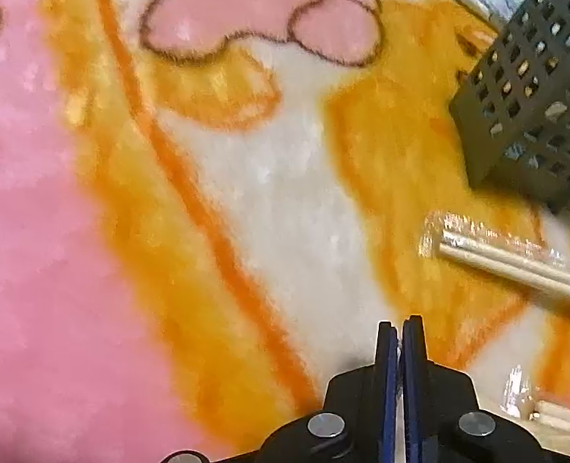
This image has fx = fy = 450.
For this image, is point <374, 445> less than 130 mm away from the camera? Yes
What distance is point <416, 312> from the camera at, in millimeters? Estimated at 150 mm.
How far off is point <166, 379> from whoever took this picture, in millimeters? Approximately 114 mm.
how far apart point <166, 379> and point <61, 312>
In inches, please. Somewhere around 1.4 in.
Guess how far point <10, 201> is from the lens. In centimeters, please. Estimated at 12.5 cm.
